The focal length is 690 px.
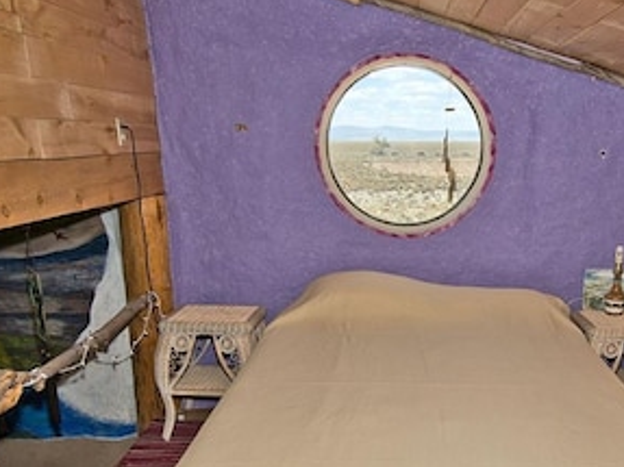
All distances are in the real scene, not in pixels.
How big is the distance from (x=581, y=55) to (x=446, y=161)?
0.89 metres

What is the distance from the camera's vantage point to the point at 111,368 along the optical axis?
170 inches

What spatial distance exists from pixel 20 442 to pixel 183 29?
105 inches

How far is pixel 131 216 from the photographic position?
3845 mm

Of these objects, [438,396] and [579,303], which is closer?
[438,396]

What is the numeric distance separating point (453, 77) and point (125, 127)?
5.53 feet

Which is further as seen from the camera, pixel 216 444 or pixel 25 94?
pixel 25 94

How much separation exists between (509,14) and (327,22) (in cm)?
108

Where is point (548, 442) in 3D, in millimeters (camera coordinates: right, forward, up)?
(774, 2107, -683)

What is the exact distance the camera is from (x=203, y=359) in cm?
413

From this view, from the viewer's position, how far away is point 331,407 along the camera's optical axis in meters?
2.48

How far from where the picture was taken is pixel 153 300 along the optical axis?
3.97 metres

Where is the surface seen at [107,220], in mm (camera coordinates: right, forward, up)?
(-1148, 4262, 52)

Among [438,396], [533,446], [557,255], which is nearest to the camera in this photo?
[533,446]

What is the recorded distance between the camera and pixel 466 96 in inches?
149

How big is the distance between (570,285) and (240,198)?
1.96 meters

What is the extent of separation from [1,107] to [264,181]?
65.9 inches

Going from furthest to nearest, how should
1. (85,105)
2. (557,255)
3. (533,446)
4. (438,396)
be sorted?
(557,255) → (85,105) → (438,396) → (533,446)

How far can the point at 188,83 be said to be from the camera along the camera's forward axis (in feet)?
13.1

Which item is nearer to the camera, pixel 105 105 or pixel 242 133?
pixel 105 105

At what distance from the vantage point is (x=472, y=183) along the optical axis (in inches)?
151

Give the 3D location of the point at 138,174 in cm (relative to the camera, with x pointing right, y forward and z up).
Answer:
(-84, 370, 27)

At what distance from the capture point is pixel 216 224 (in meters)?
4.08
